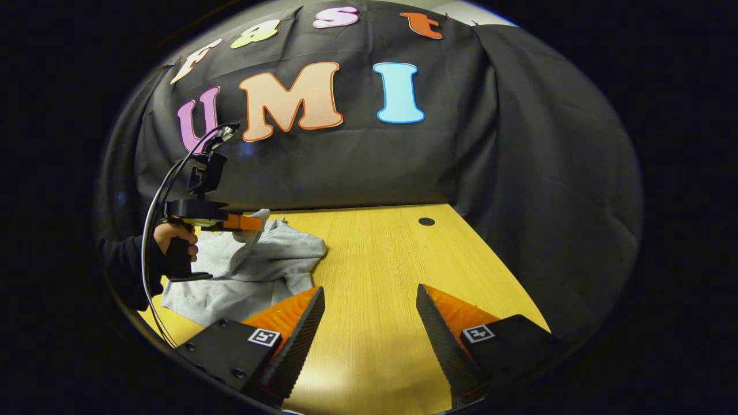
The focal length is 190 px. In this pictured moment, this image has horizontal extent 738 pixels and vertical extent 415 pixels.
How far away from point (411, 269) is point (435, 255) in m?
0.080

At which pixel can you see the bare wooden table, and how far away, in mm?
(380, 271), 391 mm

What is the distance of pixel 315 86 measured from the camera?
0.473m

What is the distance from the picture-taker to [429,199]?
714 mm

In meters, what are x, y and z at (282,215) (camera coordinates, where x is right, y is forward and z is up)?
(-0.354, 0.688, -0.017)

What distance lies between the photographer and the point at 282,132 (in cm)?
54.4

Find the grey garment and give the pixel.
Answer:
(253, 271)

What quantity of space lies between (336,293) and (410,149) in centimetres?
56.1

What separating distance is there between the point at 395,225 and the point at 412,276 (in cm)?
24.4

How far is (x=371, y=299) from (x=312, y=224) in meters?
0.383

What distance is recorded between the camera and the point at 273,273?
0.358 m

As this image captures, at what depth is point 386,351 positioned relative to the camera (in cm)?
20.5

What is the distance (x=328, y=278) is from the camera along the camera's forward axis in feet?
1.228

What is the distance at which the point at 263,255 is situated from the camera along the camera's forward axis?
1.271 ft

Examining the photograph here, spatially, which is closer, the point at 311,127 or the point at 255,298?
the point at 255,298

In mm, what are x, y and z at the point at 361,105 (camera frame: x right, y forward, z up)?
(-30, 533, 412)

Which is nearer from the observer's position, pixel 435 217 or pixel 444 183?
pixel 435 217

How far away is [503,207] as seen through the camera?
0.672 metres
